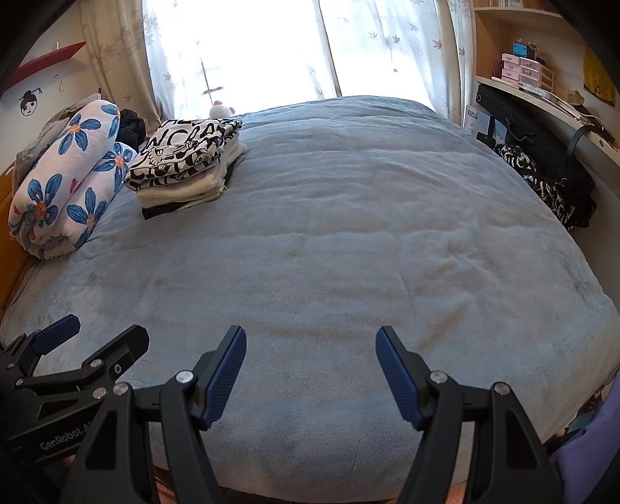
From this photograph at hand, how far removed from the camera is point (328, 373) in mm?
239

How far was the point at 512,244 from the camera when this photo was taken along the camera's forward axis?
320mm

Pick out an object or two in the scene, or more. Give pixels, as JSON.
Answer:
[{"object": "rolled floral quilt", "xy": [66, 182]}]

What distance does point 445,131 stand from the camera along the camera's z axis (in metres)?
0.661

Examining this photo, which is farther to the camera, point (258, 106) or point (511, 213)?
point (258, 106)

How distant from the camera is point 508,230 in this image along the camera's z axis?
342 mm

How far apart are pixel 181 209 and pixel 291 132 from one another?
439mm

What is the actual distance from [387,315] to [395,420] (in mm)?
130

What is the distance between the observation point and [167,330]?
0.294m

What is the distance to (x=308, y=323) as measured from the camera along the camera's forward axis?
0.285 m

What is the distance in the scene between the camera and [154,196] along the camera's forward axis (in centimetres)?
49.8

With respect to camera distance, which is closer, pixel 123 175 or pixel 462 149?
pixel 462 149

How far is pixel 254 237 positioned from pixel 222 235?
73mm

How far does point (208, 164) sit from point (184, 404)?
1.803ft

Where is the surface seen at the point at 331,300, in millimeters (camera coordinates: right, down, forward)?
(26, 42, 305)

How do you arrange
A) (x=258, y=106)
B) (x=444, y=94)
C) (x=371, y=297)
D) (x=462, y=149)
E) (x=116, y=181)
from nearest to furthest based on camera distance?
1. (x=371, y=297)
2. (x=462, y=149)
3. (x=116, y=181)
4. (x=444, y=94)
5. (x=258, y=106)

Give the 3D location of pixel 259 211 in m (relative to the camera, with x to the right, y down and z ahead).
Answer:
(-0.104, -0.113, 0.461)

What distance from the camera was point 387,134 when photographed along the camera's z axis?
0.652 metres
